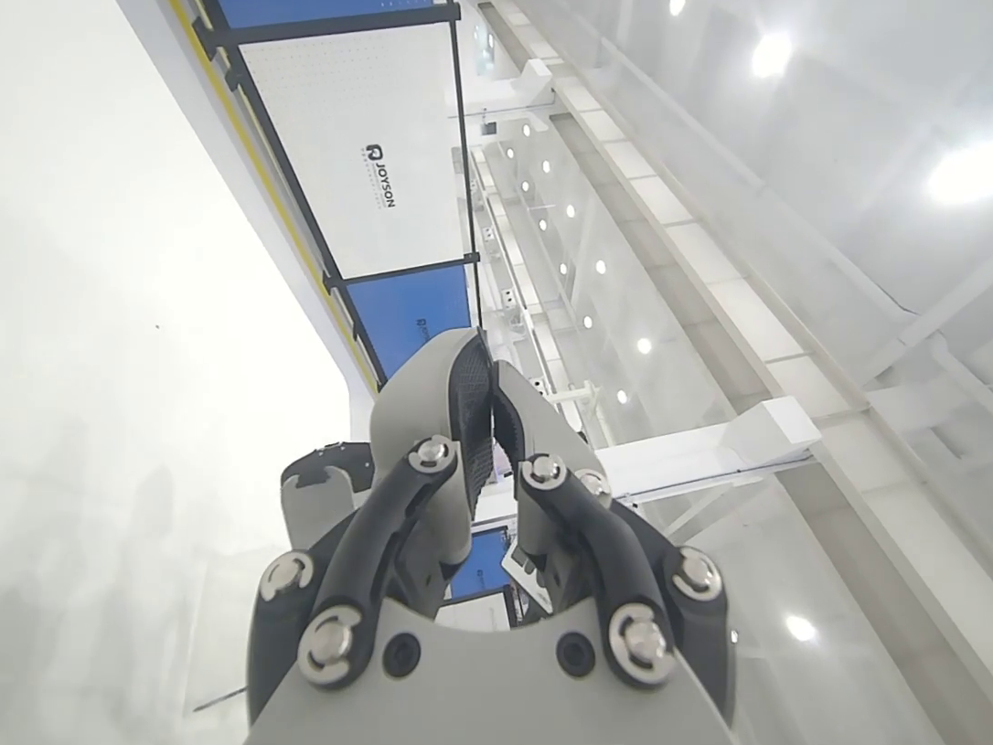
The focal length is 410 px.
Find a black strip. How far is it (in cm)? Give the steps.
Pixel: (444, 11)
Edges: (213, 40), (460, 10)
Size in the image = sqrt((460 - 213)**2 + (40 - 10)**2) = 249 px
Real size ~ 109.2 cm
Distance from the camera = focal length * real size / size in the image = 410 * 109.2 / 249 = 179.8 cm
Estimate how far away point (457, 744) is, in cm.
6.1
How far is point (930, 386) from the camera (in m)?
3.443
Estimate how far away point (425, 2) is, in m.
1.817
